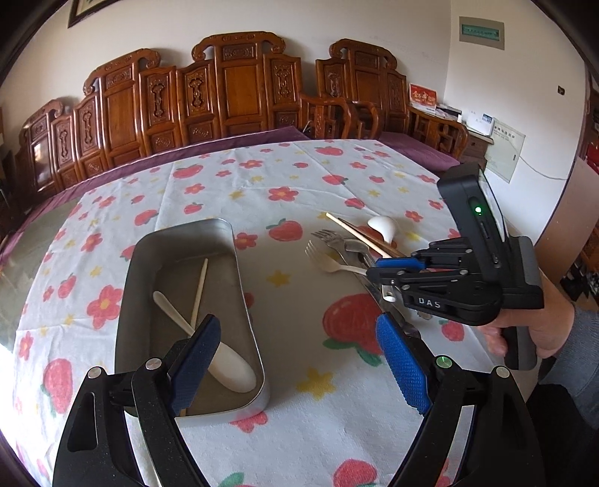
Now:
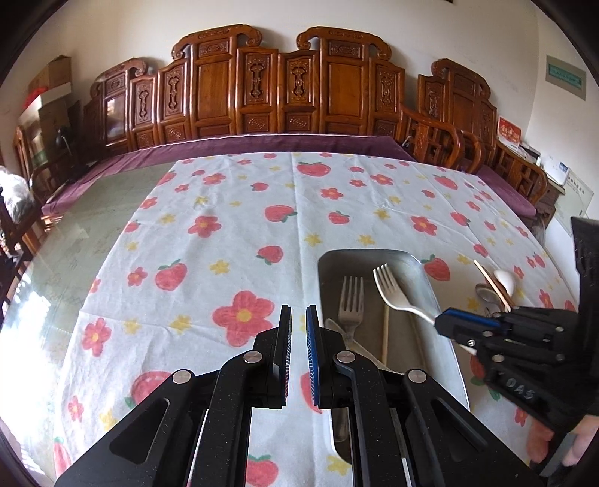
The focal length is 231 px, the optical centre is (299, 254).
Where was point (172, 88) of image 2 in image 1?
[86, 124]
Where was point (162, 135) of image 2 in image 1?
[83, 171]
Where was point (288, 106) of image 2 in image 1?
[189, 119]
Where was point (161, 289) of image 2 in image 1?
[60, 298]
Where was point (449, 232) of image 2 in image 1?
[314, 194]
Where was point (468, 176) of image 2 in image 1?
[363, 141]
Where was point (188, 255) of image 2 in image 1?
[78, 268]
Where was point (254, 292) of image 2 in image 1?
[113, 285]
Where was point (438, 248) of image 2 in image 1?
[294, 211]
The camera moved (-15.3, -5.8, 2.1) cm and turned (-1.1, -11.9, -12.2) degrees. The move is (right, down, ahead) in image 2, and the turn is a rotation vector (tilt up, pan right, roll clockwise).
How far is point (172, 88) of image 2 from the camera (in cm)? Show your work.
Match in image 1: (86, 124)
Lens distortion: too large to triangulate
Estimated depth ≈ 90.6 cm
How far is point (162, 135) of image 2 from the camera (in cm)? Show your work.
Match in image 1: (83, 171)
Lens distortion: too large to triangulate
Estimated depth ≈ 104.5 cm
